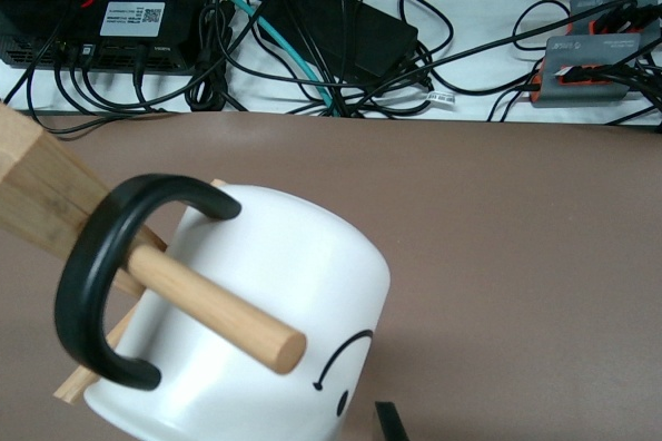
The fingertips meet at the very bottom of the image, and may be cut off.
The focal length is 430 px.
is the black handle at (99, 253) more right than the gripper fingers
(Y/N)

N

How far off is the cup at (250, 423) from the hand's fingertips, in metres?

roughly 0.043 metres

